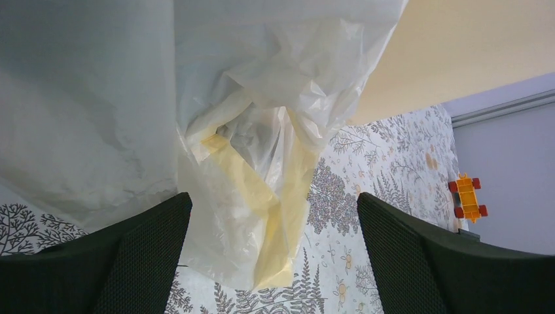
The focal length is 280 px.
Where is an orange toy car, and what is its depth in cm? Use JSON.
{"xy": [463, 186], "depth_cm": 67.3}
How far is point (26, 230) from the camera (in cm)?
14.3
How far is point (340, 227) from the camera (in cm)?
33.6
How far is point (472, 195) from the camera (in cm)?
66.2
